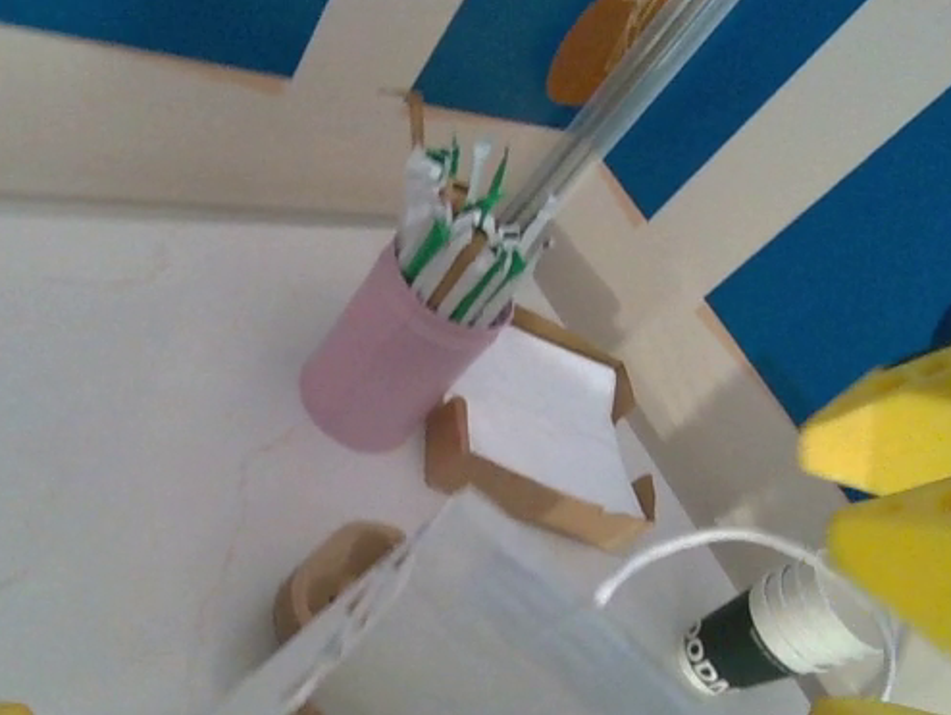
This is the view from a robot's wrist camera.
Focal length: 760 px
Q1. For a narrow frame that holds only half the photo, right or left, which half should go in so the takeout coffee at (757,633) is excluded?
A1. left

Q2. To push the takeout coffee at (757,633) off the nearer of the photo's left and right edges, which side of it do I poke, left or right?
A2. left

